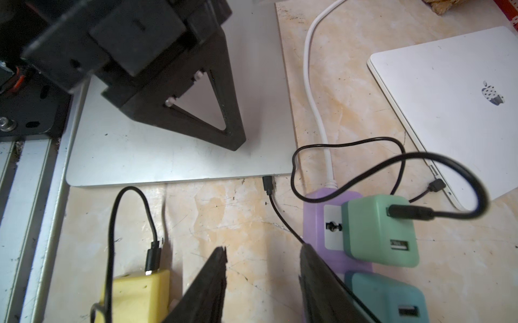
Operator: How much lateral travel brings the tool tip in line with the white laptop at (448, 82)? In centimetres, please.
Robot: The TCP must translate sideways to align with the white laptop at (448, 82), by 26.6 centimetres to the right.
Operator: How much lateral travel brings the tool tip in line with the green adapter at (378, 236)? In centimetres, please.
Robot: The TCP must translate sideways to align with the green adapter at (378, 236), by 7.3 centimetres to the right.
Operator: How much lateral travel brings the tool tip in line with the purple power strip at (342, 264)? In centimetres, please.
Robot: The TCP must translate sideways to align with the purple power strip at (342, 264), by 6.5 centimetres to the right.
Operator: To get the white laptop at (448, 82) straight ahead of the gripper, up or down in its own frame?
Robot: For pointing at the white laptop at (448, 82), the required vertical shift in the gripper's frame is up.
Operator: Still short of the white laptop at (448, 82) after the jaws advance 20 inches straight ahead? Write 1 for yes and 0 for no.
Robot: 0
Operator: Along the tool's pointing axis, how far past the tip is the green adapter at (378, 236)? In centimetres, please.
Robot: Looking down the gripper's axis, the fingertips are behind the green adapter at (378, 236) by 1.9 centimetres.
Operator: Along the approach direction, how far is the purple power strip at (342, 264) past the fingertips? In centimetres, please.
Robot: Along the gripper's pointing direction, the purple power strip at (342, 264) lies ahead of the fingertips by 3.3 centimetres.
